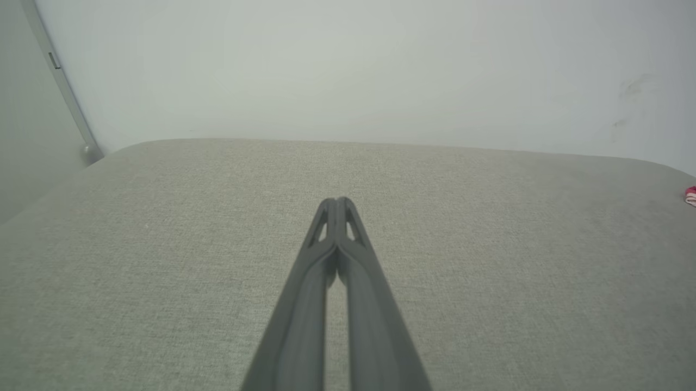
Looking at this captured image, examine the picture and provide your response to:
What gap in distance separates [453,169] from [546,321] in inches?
9.33

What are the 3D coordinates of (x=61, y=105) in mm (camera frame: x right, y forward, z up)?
(-702, 616, 196)

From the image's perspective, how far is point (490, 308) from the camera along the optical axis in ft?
0.694

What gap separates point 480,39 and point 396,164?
1.312ft

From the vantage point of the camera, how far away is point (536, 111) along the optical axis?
660 millimetres

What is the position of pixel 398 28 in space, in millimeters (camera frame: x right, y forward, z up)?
(109, 568, 338)

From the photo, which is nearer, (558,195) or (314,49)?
(558,195)

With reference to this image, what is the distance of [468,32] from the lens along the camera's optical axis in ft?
1.868

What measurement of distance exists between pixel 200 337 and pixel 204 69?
0.619 meters

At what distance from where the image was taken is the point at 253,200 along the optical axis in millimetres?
313

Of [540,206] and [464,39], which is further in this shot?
[464,39]

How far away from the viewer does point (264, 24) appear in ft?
1.858

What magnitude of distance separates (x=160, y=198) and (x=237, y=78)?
41.4 cm

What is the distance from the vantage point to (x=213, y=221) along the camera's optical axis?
278 millimetres

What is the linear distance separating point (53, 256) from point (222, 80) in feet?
1.655

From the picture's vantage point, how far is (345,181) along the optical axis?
0.354 m

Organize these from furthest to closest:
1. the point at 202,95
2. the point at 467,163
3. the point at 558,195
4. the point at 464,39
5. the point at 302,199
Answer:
the point at 202,95 → the point at 464,39 → the point at 467,163 → the point at 558,195 → the point at 302,199

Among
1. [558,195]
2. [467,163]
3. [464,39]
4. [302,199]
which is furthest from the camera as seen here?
[464,39]

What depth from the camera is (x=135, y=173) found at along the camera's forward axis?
14.37 inches

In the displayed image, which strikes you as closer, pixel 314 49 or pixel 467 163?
pixel 467 163

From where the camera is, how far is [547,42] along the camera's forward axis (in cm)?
57.7

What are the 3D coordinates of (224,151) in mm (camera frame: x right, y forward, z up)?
(-203, 438, 57)

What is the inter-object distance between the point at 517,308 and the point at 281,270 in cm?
19.8
